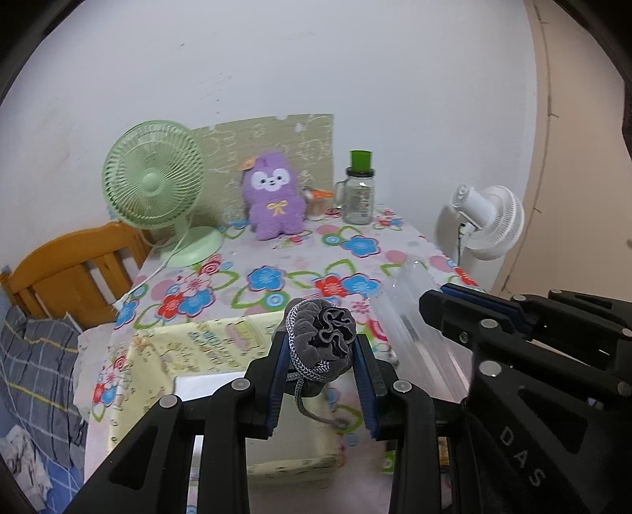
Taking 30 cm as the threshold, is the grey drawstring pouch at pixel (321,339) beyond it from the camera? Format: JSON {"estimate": false}
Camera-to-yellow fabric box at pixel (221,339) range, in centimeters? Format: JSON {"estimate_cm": 23.2}
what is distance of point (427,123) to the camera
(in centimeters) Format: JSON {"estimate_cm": 62.0}
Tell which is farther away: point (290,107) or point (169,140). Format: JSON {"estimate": "point (290,107)"}
